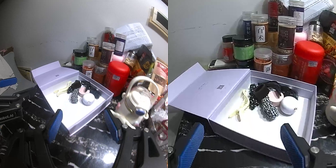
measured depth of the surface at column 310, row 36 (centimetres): 38.1
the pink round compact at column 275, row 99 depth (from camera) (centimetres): 35.1
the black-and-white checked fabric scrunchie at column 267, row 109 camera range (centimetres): 31.0
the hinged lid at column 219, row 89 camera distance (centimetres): 34.8
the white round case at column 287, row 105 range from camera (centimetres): 31.7
